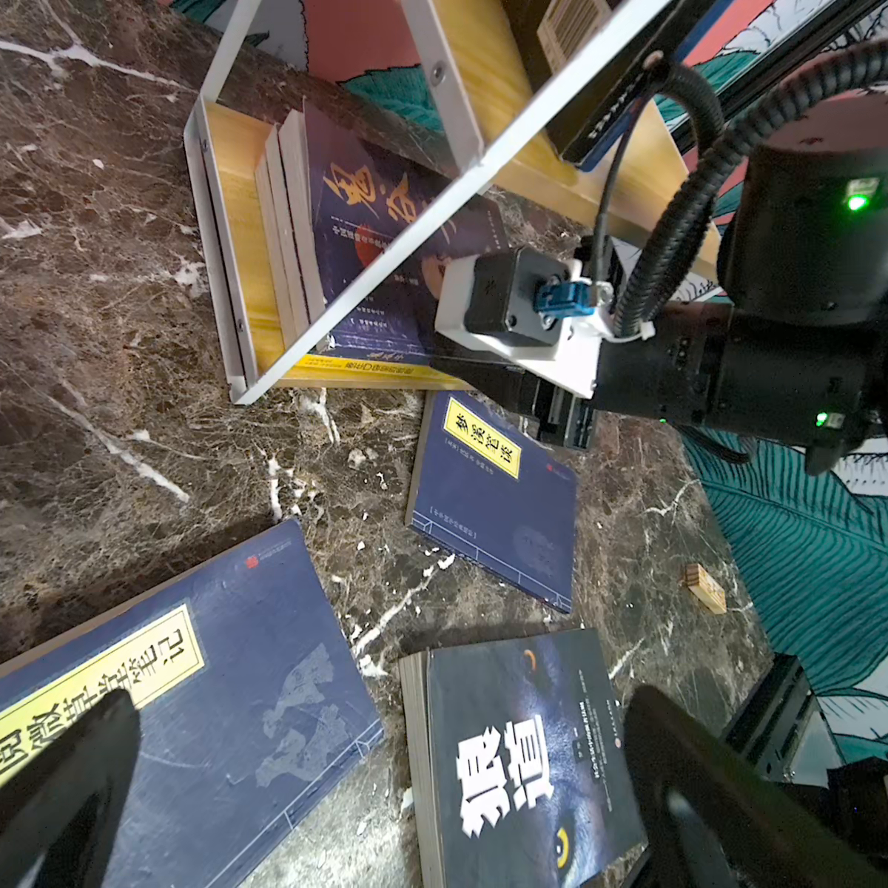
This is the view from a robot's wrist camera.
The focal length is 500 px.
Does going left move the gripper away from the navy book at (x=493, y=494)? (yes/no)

Yes.

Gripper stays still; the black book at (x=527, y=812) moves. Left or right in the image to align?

Left.

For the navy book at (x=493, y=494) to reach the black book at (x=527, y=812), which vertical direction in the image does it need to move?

Down.

